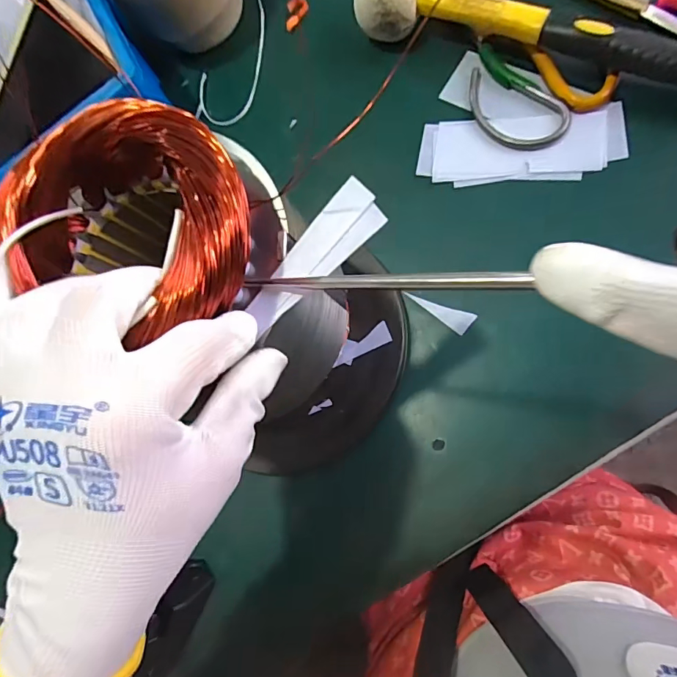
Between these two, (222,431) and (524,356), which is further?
(524,356)

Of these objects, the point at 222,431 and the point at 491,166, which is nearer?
the point at 222,431

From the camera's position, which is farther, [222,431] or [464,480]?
[464,480]

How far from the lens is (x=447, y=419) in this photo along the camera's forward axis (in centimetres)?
31.4

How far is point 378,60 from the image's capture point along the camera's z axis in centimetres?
40.0

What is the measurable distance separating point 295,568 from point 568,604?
0.746 feet

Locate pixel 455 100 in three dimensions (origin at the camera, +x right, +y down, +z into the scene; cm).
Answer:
(9.4, -18.2, 36.3)

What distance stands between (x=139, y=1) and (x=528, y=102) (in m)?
0.319

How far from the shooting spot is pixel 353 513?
31.3cm

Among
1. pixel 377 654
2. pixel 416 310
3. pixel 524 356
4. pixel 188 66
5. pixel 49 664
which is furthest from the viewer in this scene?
pixel 188 66

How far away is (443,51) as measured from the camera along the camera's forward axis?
37.7 cm

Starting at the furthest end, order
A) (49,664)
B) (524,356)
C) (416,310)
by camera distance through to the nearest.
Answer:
1. (416,310)
2. (524,356)
3. (49,664)

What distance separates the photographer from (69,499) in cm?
15.2

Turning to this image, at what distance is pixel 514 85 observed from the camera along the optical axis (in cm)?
34.6

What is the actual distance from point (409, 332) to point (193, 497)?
205 millimetres

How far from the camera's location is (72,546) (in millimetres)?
154

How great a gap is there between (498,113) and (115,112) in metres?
0.260

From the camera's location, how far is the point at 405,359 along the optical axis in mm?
320

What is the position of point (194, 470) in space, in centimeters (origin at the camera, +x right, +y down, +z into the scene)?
(-5.5, 5.2, 17.1)

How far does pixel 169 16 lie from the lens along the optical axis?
0.418 m

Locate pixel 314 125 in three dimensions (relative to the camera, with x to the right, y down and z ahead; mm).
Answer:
(-18, -177, 406)

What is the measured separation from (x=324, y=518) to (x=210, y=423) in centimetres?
17.4

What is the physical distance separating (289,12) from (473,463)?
16.63 inches
